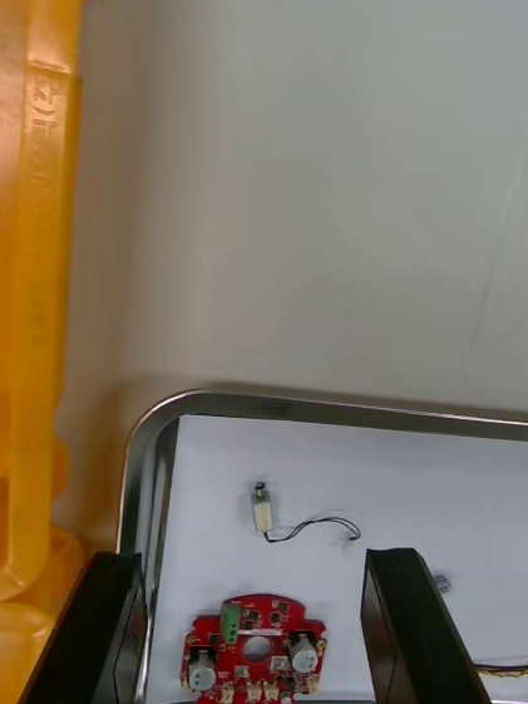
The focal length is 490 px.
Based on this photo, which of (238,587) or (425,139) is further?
(238,587)

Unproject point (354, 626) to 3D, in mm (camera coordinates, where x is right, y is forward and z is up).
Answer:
(60, 332, -183)

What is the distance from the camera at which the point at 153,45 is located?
220 millimetres

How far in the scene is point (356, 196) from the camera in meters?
0.252

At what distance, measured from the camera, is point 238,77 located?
22.8 centimetres

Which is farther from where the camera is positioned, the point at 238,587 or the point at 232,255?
the point at 238,587

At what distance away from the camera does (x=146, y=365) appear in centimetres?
26.2

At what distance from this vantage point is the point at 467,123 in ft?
0.817

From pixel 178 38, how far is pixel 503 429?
26.8cm

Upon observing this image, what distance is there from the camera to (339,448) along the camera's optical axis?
289 mm

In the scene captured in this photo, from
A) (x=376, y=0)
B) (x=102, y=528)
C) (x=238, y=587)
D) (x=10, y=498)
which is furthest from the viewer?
(x=238, y=587)

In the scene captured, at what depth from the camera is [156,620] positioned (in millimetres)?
307

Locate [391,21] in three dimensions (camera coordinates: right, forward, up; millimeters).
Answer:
(62, 231, 159)

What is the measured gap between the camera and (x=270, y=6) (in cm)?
22.2

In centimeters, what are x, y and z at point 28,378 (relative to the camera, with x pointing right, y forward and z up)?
(-9.0, 18.7, -1.0)

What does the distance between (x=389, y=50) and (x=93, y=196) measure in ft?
0.527

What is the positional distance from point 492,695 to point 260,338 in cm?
32.8

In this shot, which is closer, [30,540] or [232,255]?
[30,540]

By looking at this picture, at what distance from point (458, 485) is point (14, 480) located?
25.0 cm

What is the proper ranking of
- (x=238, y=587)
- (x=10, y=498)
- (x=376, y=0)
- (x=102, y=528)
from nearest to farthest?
(x=10, y=498)
(x=376, y=0)
(x=102, y=528)
(x=238, y=587)

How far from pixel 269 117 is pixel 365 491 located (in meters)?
0.217

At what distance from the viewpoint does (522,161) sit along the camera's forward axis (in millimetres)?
259

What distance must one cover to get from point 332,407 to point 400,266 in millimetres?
85
